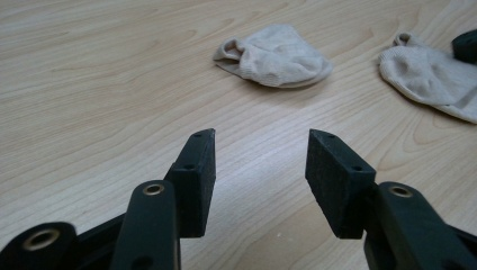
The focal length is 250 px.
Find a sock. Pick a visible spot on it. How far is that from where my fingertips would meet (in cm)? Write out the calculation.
Where the fingertips would meet: pixel (259, 151), depth ≈ 11.4 cm
Sock: pixel (272, 59), depth ≈ 20.6 cm
Forward = object depth - fingertip depth = 20.6 - 11.4 = 9.2 cm
Right of the fingertips ≈ 1.9 cm
Down from the fingertips ≈ -7.2 cm
Total distance = √(forward² + right² + down²) = √(9.2² + 1.9² + (-7.2)²) = 11.8 cm
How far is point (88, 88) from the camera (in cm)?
20.6
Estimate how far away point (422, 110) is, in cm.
21.2
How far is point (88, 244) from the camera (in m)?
0.061
